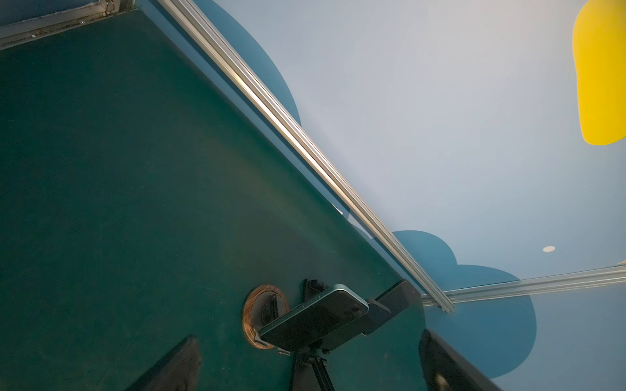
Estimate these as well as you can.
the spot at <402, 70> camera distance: 38 cm
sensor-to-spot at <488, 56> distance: 34 cm
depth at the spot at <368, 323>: 36 cm
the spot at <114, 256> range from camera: 25 cm
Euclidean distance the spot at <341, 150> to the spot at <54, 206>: 46 cm
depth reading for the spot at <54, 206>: 23 cm
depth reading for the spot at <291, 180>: 53 cm
